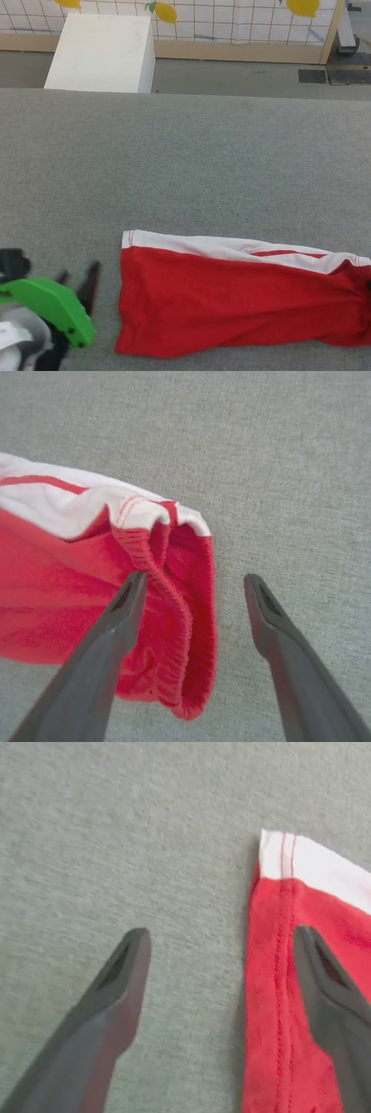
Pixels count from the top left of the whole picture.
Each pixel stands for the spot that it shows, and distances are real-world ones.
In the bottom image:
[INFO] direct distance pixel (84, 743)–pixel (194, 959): 105 mm
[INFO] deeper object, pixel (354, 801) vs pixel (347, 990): pixel (354, 801)
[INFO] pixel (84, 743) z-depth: 162 mm
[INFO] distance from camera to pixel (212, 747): 185 mm
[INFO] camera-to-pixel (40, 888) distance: 142 mm
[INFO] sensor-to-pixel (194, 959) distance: 155 mm
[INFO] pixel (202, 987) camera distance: 153 mm
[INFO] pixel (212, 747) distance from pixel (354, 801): 91 mm
